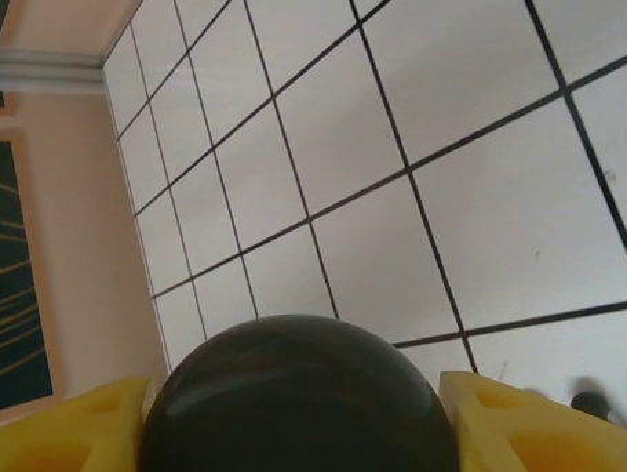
Seen from the camera, pixel (61,61) lies at a depth of 68.3 cm.
Seen from the camera, pixel (409,48) lies at a depth of 31.7 cm.
Seen from the camera, the black round case at pixel (301,428) lies at a depth of 7.6 cm.
Seen from the camera, pixel (550,202) lies at a depth of 26.8 cm.
Seen from the camera, pixel (455,192) lies at a depth of 30.7 cm.
